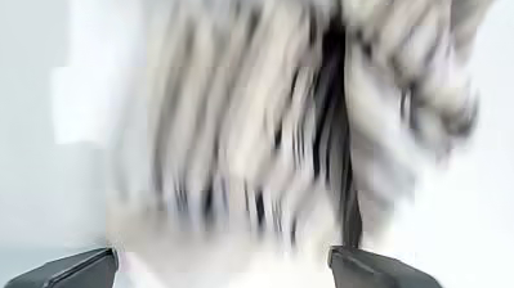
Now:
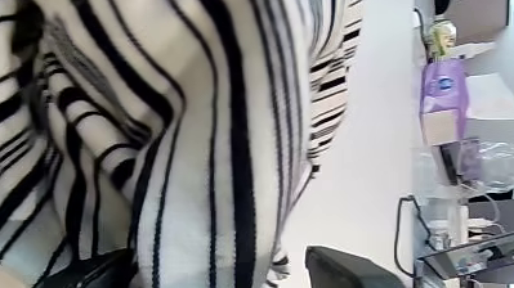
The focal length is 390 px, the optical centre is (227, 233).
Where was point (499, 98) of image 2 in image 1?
out of view
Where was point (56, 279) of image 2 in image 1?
on the gripper
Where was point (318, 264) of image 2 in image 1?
on the gripper
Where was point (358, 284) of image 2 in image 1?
on the gripper
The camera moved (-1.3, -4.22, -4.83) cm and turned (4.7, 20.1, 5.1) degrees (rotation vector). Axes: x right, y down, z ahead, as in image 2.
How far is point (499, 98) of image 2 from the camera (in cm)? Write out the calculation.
Match in image 1: out of view, so can't triangulate
Depth by eye ~ 70.4 cm
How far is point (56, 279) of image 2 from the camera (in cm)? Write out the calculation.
Match in image 1: it moves with the camera, so can't triangulate
Depth by eye ~ 7.2 cm
